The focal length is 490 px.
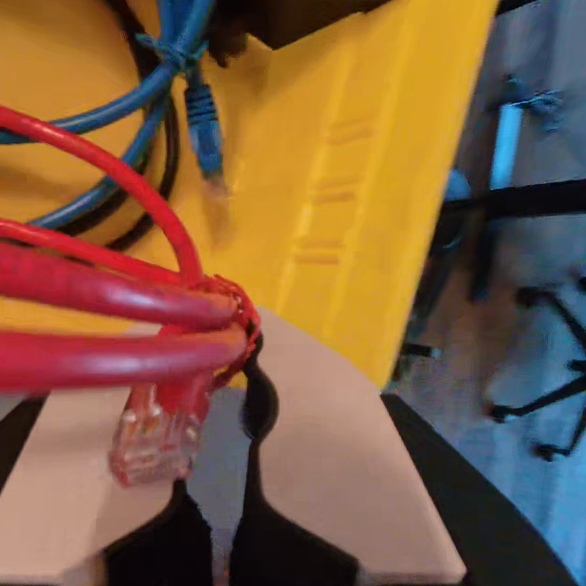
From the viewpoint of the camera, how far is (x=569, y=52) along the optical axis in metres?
1.796

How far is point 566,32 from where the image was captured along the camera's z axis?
69.92 inches

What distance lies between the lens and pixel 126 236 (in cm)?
19.4

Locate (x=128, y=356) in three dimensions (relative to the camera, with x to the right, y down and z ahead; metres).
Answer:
(-0.019, 0.007, 0.053)

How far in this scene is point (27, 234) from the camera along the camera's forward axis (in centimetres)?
13.4

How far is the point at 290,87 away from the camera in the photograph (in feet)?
0.725

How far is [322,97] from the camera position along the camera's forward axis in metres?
0.206

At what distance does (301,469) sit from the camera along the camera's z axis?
77 mm

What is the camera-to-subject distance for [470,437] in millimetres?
1661

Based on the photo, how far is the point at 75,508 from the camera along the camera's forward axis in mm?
64
